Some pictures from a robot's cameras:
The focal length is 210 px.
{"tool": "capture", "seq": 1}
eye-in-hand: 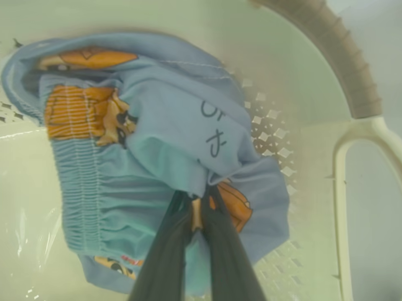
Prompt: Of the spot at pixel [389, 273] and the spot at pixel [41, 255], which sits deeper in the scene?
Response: The spot at pixel [389, 273].

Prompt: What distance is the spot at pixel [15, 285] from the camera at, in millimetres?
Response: About 171 mm.

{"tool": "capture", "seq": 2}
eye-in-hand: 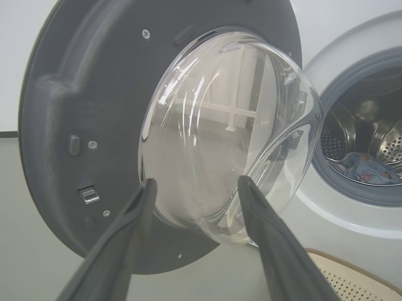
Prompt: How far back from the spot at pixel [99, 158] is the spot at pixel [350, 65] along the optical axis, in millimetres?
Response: About 224 mm.

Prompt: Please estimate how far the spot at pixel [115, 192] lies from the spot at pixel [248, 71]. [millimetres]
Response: About 172 mm.

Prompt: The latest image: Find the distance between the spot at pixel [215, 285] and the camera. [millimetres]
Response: About 554 mm.

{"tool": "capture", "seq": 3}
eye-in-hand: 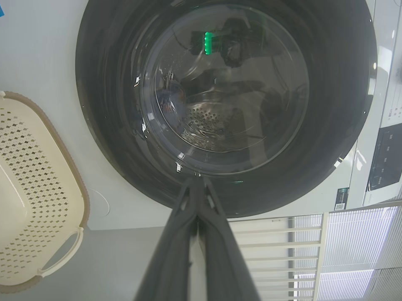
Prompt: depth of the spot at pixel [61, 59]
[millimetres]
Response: About 350 mm.

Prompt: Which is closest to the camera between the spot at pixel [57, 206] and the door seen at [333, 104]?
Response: The door seen at [333, 104].

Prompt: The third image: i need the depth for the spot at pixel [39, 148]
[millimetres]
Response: About 395 mm.

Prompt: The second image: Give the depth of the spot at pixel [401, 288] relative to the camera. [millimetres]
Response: About 470 mm.

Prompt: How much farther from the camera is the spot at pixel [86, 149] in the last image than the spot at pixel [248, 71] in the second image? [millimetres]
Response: 235 mm.

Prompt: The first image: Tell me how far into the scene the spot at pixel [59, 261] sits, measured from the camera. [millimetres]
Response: About 180 mm.

